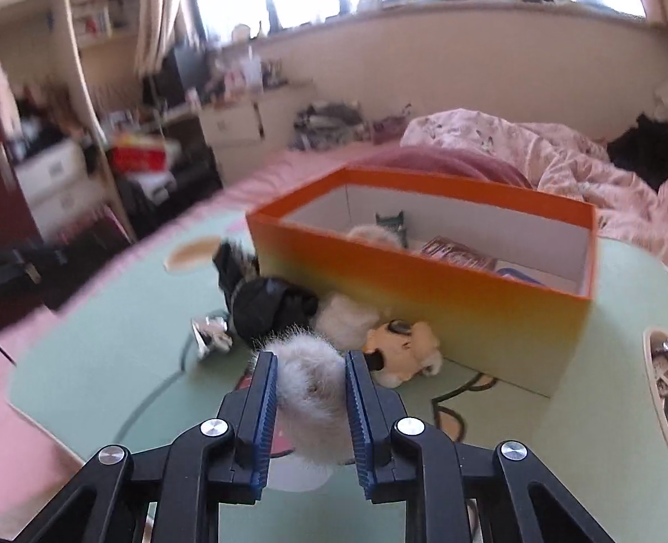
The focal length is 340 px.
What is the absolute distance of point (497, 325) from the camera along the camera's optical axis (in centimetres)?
16.2

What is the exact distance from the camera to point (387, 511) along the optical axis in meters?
0.121

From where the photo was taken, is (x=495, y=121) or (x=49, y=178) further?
(x=49, y=178)

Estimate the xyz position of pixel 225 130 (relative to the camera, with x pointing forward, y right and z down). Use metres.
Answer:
(1.385, -0.478, -0.633)

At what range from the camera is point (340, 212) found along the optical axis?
12.83 inches

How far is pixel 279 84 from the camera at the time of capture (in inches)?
57.39

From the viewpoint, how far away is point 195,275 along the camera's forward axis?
0.328 meters

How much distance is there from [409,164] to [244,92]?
129.0 cm

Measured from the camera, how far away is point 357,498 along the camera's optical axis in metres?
0.129

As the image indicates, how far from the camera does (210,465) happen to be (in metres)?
0.065

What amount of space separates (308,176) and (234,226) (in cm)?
76.3

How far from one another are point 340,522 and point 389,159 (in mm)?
375

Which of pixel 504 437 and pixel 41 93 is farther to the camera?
pixel 41 93

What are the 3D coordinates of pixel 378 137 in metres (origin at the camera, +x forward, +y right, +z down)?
(1.315, 0.187, -0.545)

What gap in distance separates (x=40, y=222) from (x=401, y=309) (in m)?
1.869

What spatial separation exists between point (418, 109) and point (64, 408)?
1479 mm

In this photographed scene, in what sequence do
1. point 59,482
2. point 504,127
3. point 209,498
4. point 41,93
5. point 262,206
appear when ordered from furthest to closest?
1. point 41,93
2. point 504,127
3. point 262,206
4. point 59,482
5. point 209,498

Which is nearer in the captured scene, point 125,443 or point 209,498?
point 209,498

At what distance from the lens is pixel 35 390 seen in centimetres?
20.0

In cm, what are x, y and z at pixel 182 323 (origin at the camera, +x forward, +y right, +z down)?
(26.1, -12.5, 4.4)

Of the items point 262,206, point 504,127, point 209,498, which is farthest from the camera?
point 504,127

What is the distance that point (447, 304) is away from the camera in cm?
17.8

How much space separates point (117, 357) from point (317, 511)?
0.203 m
